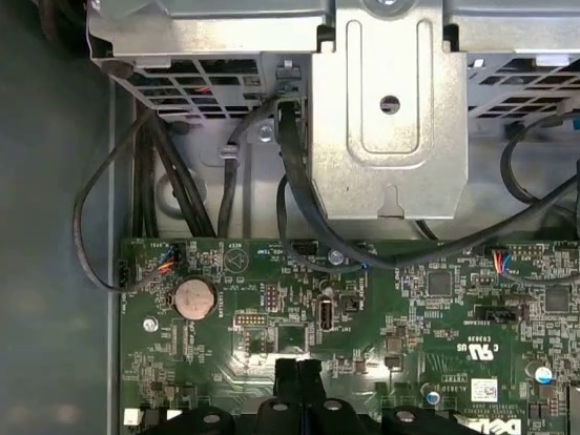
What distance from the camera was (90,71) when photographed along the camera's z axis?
0.183 meters

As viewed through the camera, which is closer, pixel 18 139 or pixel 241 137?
pixel 18 139

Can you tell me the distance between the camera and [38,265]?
145 millimetres

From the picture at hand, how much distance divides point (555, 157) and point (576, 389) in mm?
117

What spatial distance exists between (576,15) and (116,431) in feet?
0.847

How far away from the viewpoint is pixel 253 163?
226mm

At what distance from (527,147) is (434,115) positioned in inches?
5.01

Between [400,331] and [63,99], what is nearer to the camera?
[63,99]

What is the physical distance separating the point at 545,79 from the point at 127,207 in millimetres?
198

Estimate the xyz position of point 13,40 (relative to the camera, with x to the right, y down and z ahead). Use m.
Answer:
(-0.090, -0.057, 0.130)

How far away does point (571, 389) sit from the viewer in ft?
0.679

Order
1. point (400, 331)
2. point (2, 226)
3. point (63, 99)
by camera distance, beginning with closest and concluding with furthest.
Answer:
point (2, 226) < point (63, 99) < point (400, 331)

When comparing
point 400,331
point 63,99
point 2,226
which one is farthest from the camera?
point 400,331

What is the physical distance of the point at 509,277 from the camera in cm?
19.5

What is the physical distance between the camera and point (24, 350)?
0.453 feet

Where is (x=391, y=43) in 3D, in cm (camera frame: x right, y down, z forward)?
(3.2, -5.4, 13.0)

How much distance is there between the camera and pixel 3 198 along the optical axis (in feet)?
0.413

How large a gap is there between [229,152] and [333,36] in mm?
104

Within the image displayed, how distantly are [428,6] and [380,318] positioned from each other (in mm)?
142

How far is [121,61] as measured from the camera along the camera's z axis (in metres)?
0.137

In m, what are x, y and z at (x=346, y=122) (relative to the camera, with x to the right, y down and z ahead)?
(0.017, -0.030, 0.130)

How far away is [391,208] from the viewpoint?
13.1 cm

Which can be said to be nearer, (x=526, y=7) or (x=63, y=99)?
(x=526, y=7)
